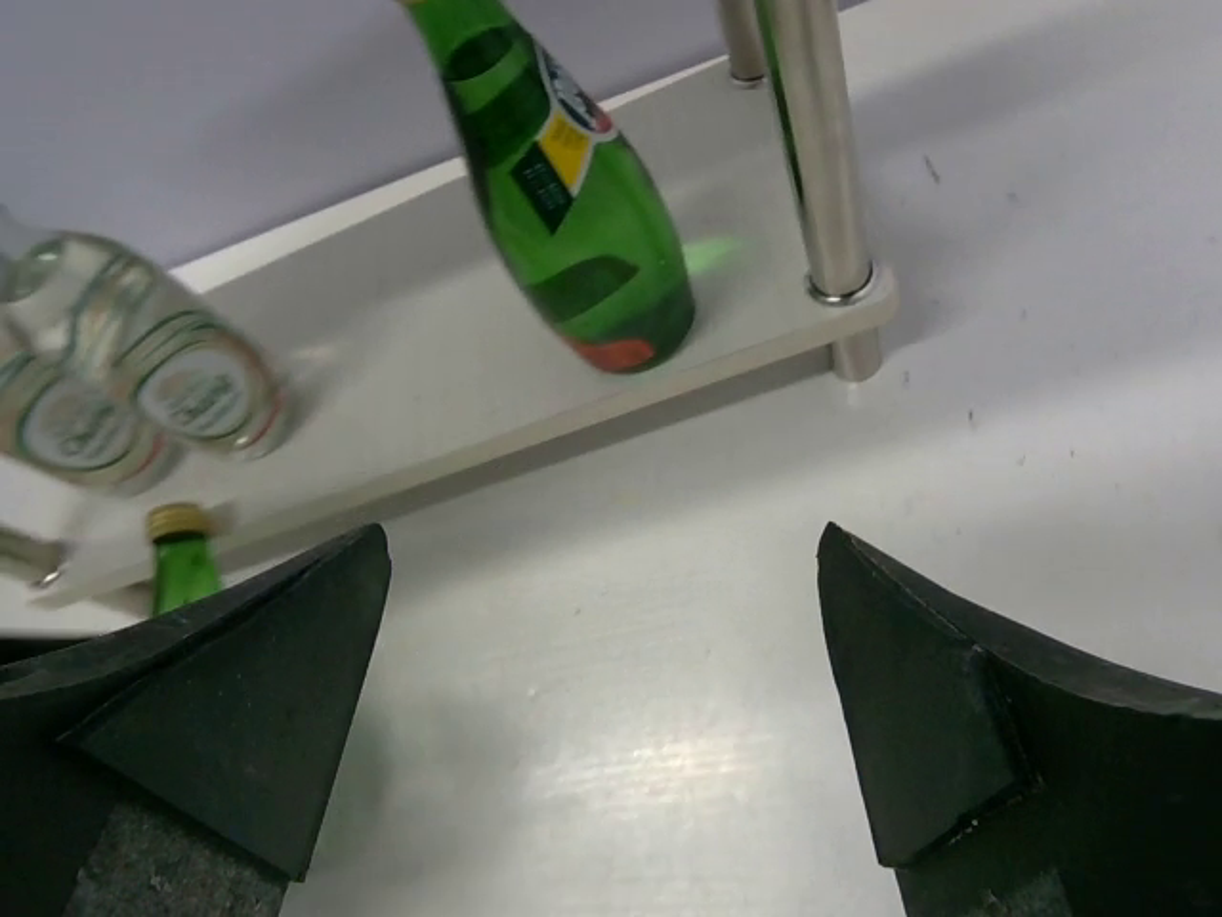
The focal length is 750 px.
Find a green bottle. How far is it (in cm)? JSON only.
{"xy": [569, 201], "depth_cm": 24.9}
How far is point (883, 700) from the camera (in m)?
0.110
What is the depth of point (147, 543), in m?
0.406
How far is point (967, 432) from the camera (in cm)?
33.7
